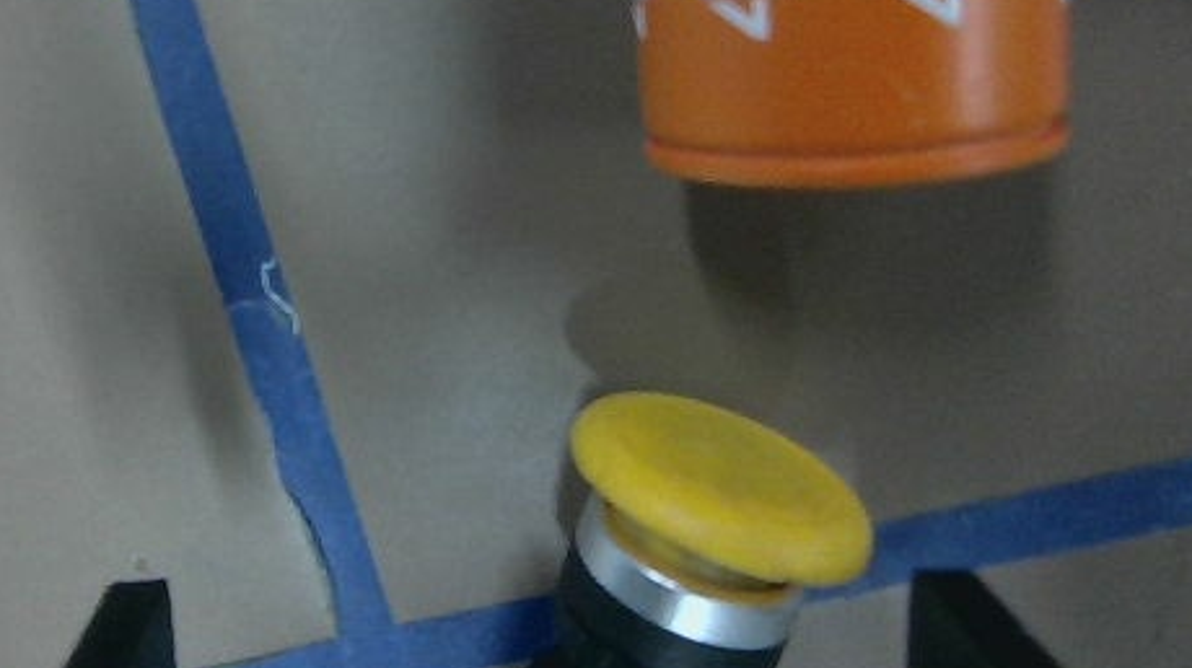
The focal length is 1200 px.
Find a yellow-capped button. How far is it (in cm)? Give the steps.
Location: (693, 472)
Opposite edges: (573, 435), (871, 542)
Apparent size = √((871 - 573)² + (542 - 435)²) = 317 px
True size ≈ 3.7 cm
Distance from the camera = focal length × true size / apparent size = 1200 × 3.7 / 317 = 14.0 cm
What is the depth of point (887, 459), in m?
0.17
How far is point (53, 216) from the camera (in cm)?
17.6
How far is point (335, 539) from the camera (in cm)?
18.0
